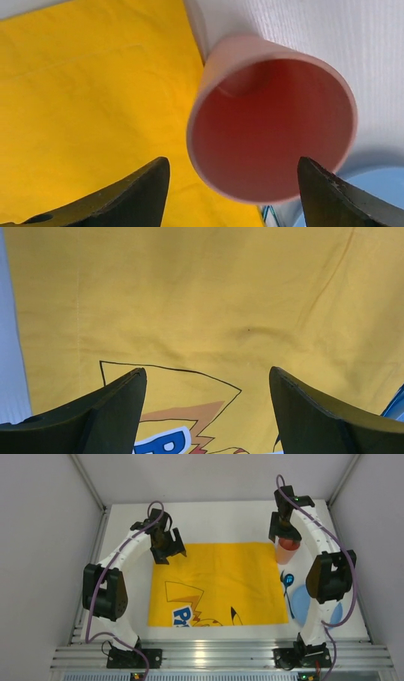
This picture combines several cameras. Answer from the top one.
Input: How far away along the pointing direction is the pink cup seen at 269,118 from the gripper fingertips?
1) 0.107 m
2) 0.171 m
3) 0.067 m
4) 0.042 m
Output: 3) 0.067 m
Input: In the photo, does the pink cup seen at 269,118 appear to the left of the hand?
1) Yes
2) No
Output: 2) No
